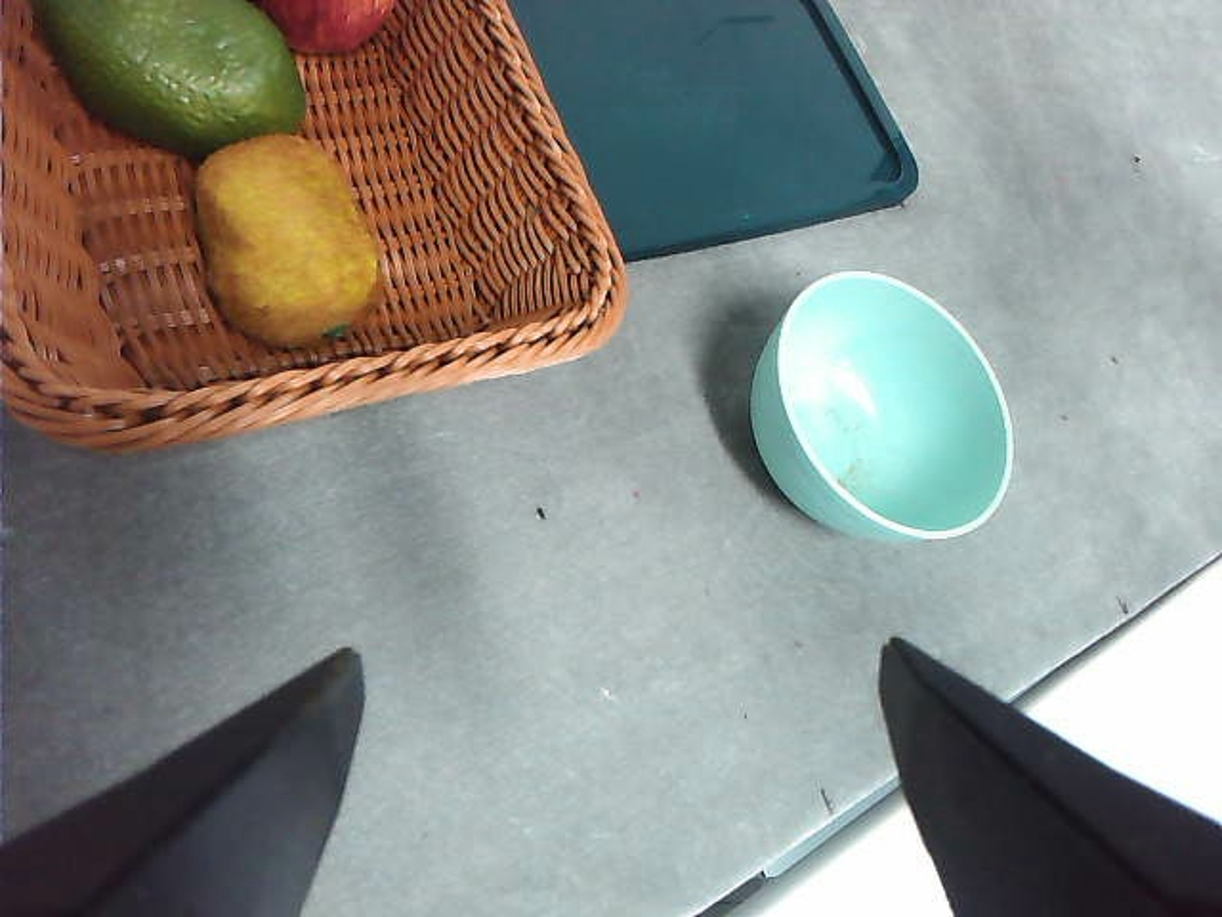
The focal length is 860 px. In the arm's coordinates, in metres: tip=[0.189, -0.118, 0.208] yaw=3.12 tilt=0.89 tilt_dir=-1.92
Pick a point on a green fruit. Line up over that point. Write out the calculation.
Green fruit: at (178, 65)
Where the gripper would land: (412, 803)
Error right in the image ≈ -0.107 m
Error up in the image ≈ 0.208 m
Image right, in the arm's axes = (cos(yaw), sin(yaw)) = (cos(3.12), sin(3.12)) = (-1.000, 0.022)
Image up, in the arm's axes = (-sin(yaw), cos(yaw)) = (-0.022, -1.000)
Move = error right × image right + error up × image up = -0.107 × (-1.000, 0.022) + 0.208 × (-0.022, -1.000) = (0.102, -0.210) m
New position = tip + move = (0.189, -0.118) + (0.102, -0.210) = (0.291, -0.328) m
Length of the move = √(0.102² + (-0.210)²) = 0.233 m
Lined up to begin with (within 0.02 m)? 0.233 ≥ 0.02, so no
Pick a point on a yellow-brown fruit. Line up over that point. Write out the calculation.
Yellow-brown fruit: at (289, 237)
Where the gripper would land: (412, 803)
Error right in the image ≈ -0.065 m
Error up in the image ≈ 0.157 m
Image right, in the arm's axes = (cos(yaw), sin(yaw)) = (cos(3.12), sin(3.12)) = (-1.000, 0.022)
Image up, in the arm's axes = (-sin(yaw), cos(yaw)) = (-0.022, -1.000)
Move = error right × image right + error up × image up = -0.065 × (-1.000, 0.022) + 0.157 × (-0.022, -1.000) = (0.062, -0.158) m
New position = tip + move = (0.189, -0.118) + (0.062, -0.158) = (0.251, -0.276) m
Length of the move = √(0.062² + (-0.158)²) = 0.170 m
Lined up to begin with (within 0.02 m)? 0.170 ≥ 0.02, so no
